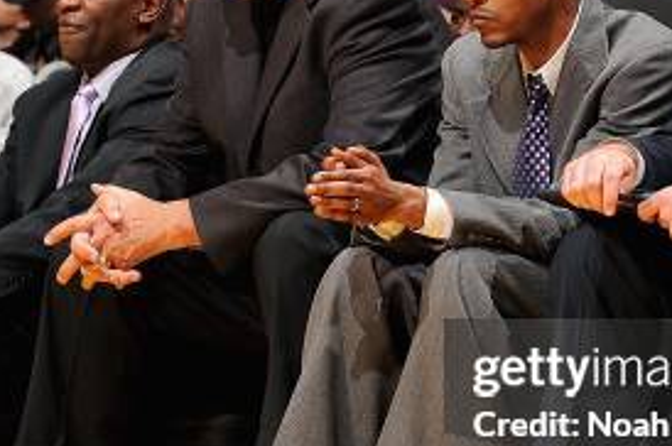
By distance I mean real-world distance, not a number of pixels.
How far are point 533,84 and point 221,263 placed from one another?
76 cm

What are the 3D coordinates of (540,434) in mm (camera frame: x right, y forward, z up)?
(385, 8895, -398)

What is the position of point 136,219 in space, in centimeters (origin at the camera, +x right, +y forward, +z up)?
(-41, 973, 1)

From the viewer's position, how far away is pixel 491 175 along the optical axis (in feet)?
32.2

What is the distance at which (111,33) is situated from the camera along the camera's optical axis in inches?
455

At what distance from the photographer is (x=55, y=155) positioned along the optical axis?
1155cm

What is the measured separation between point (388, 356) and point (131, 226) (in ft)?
2.30

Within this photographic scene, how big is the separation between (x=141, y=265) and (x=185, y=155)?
60 centimetres

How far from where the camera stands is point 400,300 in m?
9.27

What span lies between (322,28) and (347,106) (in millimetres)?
259

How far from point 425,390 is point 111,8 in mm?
2749

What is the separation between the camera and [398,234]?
30.3 feet

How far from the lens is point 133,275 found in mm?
9671

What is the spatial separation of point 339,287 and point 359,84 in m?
0.83

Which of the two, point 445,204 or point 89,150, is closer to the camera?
point 445,204

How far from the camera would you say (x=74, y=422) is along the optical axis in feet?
33.8

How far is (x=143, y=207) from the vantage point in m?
9.76

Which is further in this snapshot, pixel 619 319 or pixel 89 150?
pixel 89 150

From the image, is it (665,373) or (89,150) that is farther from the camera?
(89,150)

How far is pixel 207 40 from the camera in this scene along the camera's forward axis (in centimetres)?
1053

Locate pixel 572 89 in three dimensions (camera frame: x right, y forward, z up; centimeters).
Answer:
(49, 972, 27)
